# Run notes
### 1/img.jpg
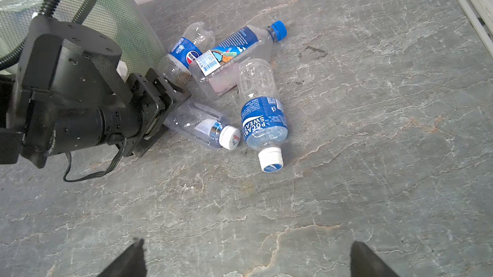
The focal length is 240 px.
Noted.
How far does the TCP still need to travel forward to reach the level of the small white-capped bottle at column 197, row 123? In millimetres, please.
264mm
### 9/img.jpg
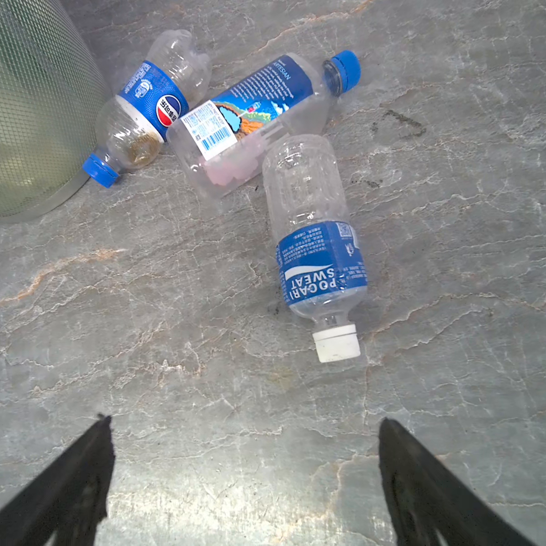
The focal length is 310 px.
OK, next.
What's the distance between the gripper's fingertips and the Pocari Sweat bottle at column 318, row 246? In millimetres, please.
145mm
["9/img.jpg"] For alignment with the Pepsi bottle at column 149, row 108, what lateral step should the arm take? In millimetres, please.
left 85mm
